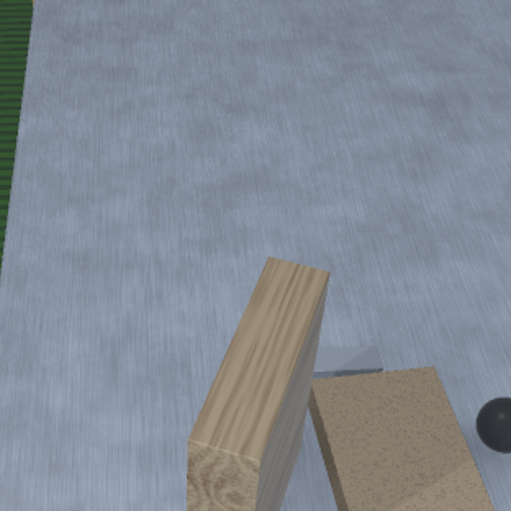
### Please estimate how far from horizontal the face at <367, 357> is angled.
0°

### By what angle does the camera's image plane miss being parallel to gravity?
43°

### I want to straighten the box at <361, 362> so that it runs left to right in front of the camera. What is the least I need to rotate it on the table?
7°

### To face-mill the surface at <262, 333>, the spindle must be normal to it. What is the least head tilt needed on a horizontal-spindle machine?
90°

